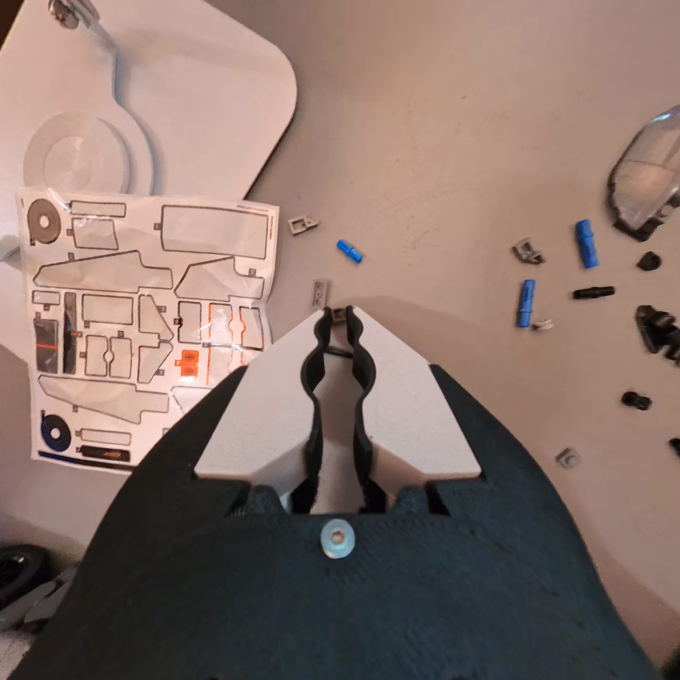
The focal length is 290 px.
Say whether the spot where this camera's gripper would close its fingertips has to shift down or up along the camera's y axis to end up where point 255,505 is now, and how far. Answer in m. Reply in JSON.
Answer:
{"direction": "down", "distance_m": 0.049}

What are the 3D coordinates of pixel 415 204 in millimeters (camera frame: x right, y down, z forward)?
(40, -72, 152)

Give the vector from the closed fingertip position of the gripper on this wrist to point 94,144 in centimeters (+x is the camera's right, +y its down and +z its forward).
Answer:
(-13.4, -9.0, 0.3)

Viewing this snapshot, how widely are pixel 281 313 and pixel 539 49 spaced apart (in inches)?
7.38

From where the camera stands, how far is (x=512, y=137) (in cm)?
14.6

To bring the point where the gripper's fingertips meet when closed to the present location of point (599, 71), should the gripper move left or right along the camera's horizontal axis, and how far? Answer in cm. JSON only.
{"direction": "right", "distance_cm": 12.8}

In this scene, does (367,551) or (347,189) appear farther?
(347,189)

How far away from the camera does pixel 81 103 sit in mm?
159

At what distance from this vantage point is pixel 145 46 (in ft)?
0.519

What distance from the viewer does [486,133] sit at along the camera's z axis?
0.147m

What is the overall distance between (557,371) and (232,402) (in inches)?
6.28

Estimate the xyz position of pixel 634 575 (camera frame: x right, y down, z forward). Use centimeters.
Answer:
(15.4, 12.3, 14.9)

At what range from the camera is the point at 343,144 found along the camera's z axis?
0.507 feet

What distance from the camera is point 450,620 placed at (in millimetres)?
40

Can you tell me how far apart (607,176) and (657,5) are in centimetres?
8.1

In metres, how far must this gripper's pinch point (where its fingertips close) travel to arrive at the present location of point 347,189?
0.067

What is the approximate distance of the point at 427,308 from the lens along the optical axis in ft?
0.506

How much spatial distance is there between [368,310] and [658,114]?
166mm

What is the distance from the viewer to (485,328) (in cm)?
15.2

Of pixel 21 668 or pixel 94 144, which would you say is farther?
pixel 94 144

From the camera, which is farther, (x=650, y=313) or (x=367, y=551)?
(x=650, y=313)

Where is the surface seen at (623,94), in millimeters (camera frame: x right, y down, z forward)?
(139, -120, 140)

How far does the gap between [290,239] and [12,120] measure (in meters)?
0.179

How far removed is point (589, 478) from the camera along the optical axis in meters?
0.150

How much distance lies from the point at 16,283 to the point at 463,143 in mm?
269

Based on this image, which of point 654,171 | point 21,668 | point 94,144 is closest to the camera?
point 21,668

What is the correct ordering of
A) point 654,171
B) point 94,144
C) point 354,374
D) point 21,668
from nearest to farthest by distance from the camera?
point 21,668 < point 354,374 < point 654,171 < point 94,144
